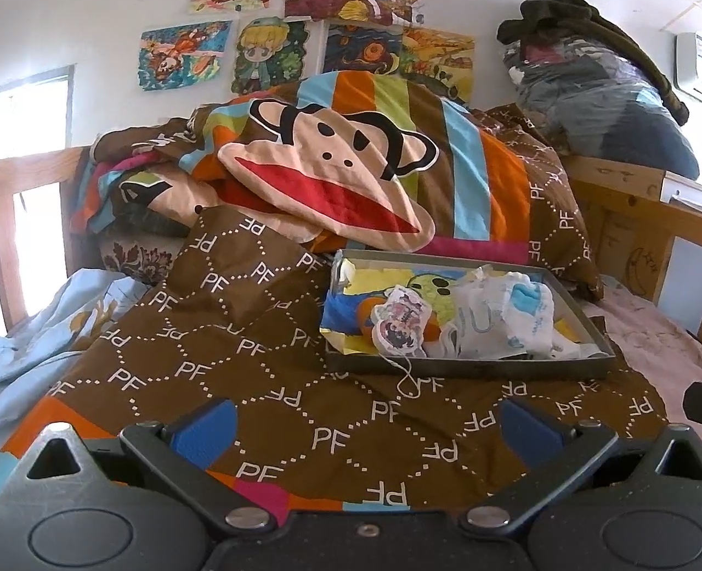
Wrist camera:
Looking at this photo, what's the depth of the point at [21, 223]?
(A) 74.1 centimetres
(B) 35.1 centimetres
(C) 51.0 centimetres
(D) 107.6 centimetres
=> (C) 51.0 centimetres
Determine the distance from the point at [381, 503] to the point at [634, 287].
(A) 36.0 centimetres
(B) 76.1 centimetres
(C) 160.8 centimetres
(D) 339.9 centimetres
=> (B) 76.1 centimetres
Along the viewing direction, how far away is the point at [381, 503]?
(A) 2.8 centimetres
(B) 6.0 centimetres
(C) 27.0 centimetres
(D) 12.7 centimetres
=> (C) 27.0 centimetres
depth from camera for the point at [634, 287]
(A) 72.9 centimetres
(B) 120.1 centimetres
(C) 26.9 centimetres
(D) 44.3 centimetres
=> (A) 72.9 centimetres
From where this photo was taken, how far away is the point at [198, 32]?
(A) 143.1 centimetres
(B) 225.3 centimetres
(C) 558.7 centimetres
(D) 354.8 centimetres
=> (A) 143.1 centimetres
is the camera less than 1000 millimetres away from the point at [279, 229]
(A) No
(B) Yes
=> (B) Yes
